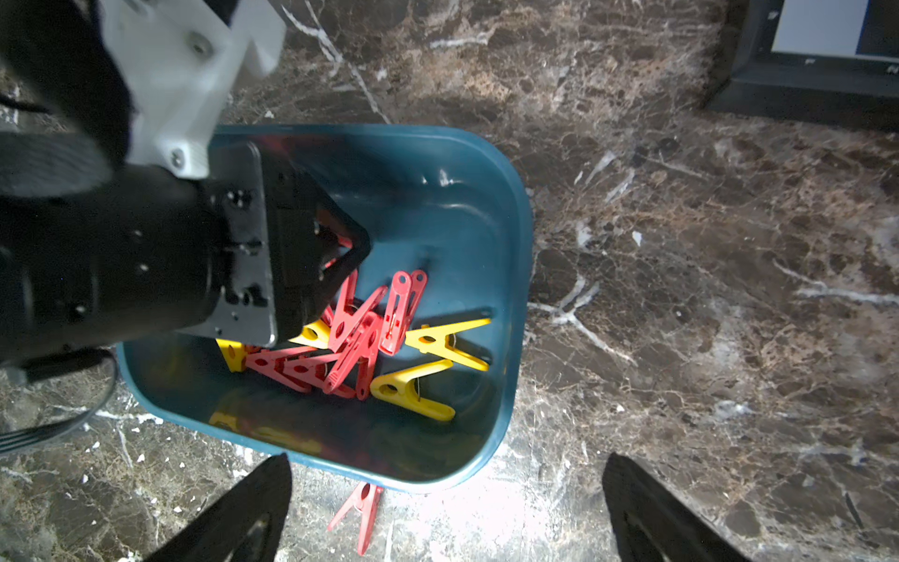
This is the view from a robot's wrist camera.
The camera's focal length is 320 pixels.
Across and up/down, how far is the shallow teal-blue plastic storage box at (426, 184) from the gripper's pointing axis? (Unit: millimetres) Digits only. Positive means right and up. (-14, 53)
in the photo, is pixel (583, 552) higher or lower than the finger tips lower
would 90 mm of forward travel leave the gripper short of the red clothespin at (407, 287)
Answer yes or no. yes
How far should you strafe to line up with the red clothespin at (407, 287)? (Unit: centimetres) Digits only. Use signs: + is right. -2.5
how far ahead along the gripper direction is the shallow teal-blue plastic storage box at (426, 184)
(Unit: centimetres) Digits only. 14.9
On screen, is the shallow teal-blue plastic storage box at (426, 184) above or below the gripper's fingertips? above
